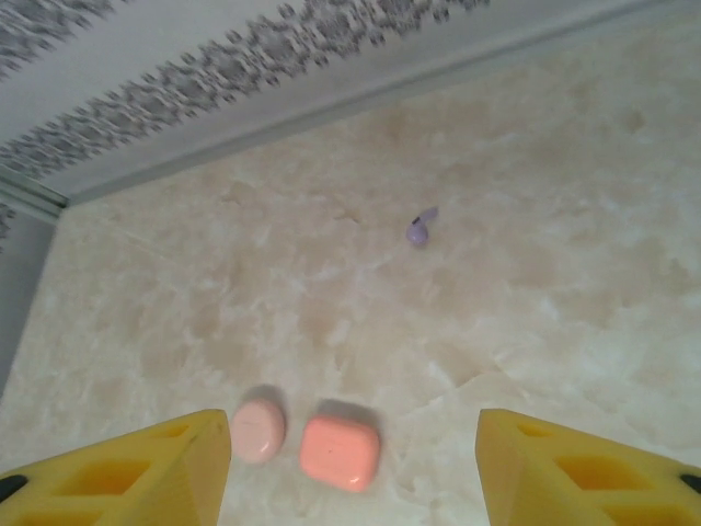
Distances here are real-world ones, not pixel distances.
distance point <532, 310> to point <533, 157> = 119mm
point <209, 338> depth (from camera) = 419mm
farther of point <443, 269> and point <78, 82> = point <78, 82>
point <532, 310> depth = 287mm
